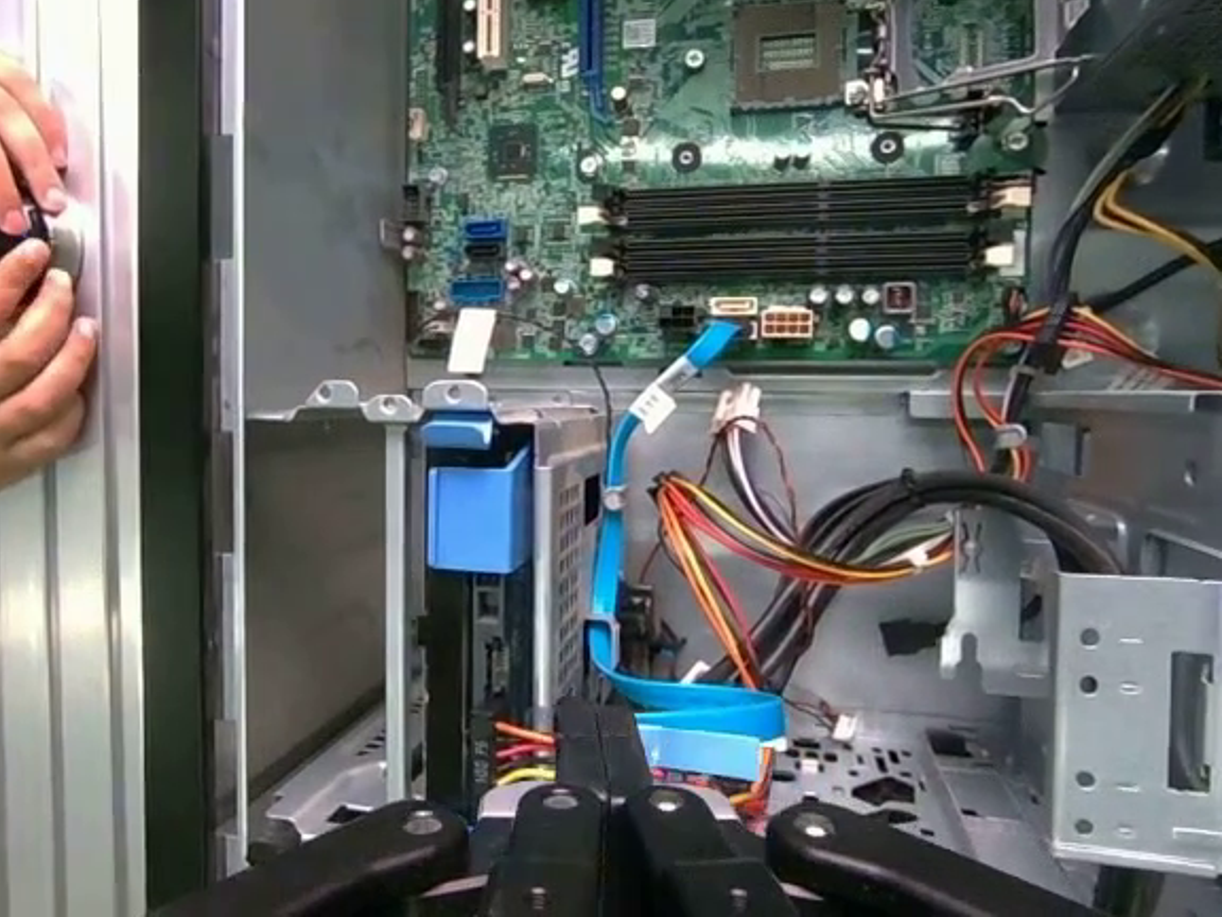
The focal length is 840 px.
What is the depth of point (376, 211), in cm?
34.2
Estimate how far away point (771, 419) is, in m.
0.337
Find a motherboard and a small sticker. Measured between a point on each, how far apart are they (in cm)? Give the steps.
Motherboard: pixel (662, 132), depth ≈ 33.5 cm
Small sticker: pixel (639, 30), depth ≈ 33.6 cm
Gap across the image ≈ 4.3 cm
Depth gap = 33.6 - 33.5 = 0.1 cm
Straight-line distance = √(gap across the image² + depth gap²) = √(4.3² + 0.1²) = 4.3 cm
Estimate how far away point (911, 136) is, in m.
0.312
